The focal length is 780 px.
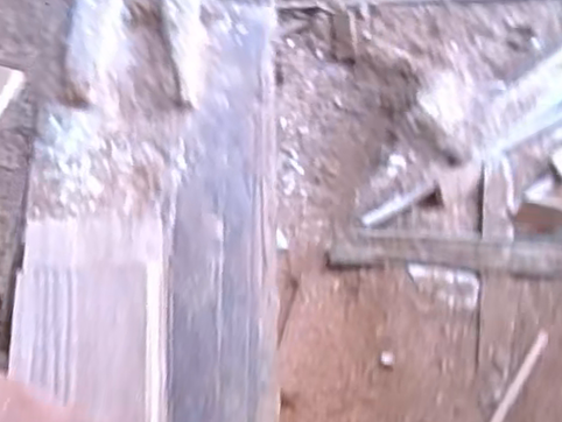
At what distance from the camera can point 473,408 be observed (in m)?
0.982

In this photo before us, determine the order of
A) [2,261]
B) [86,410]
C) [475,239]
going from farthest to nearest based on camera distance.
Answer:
[2,261], [475,239], [86,410]

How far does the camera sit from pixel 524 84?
4.252 ft

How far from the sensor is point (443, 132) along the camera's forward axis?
49.18 inches

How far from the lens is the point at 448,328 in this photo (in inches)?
41.08

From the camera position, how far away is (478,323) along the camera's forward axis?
3.378ft

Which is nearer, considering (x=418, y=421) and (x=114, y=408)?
(x=114, y=408)

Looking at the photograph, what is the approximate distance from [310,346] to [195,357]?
524 millimetres

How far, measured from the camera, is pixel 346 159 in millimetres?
1333

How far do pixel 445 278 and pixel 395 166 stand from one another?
23.0 cm

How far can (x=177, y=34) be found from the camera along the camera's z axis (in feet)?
2.261

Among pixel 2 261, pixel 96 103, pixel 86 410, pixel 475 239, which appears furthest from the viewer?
pixel 2 261

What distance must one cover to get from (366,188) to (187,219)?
2.048 feet

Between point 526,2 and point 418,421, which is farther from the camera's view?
point 526,2

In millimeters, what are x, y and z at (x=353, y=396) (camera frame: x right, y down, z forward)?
(97, 246, 1030)

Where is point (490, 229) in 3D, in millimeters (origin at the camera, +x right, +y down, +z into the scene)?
(302, 26, 1106)

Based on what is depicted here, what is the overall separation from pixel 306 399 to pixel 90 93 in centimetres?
56.2

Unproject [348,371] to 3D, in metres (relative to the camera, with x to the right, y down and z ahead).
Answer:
(0.091, 0.216, 1.050)

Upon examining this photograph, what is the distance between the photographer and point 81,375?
20.51 inches

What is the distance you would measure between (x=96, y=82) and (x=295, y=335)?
548 mm

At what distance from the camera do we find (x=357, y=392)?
1.030 m

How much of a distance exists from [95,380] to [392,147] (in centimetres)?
84.3
